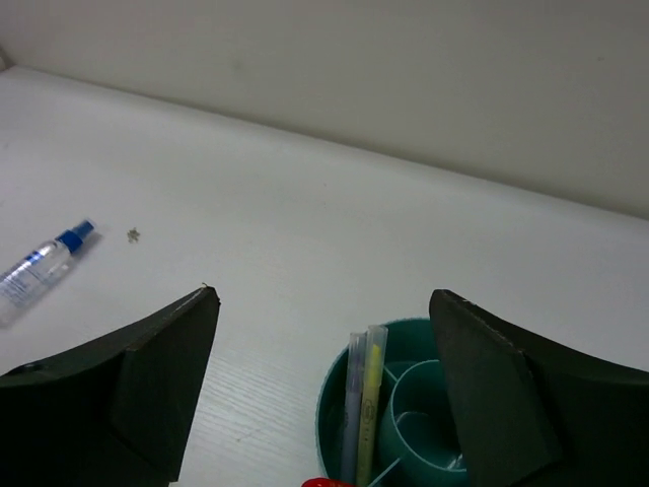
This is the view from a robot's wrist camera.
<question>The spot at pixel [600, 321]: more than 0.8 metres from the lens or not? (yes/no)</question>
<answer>No.</answer>
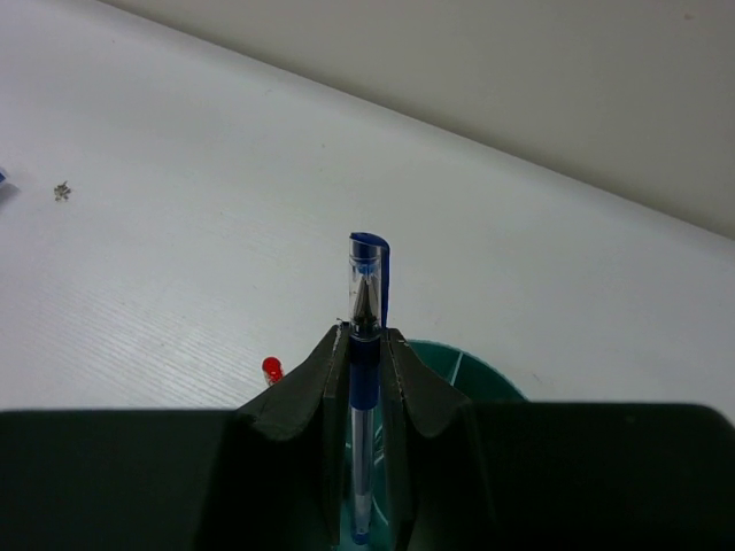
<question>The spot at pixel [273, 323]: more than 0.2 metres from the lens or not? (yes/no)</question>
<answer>Yes.</answer>
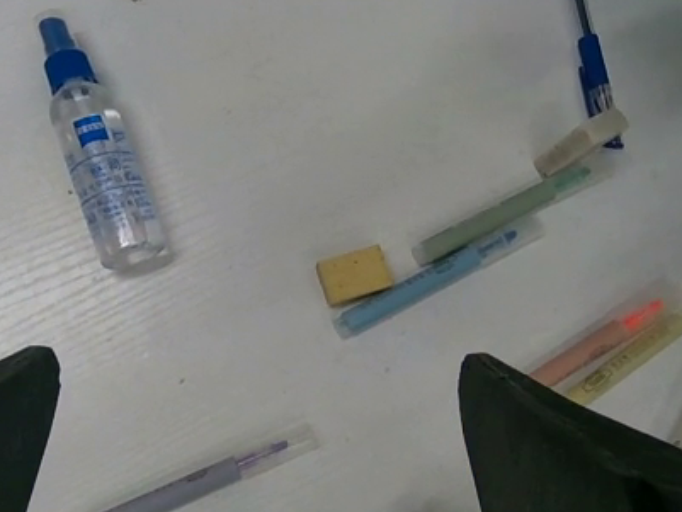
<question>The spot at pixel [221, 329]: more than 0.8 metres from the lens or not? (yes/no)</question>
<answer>No.</answer>
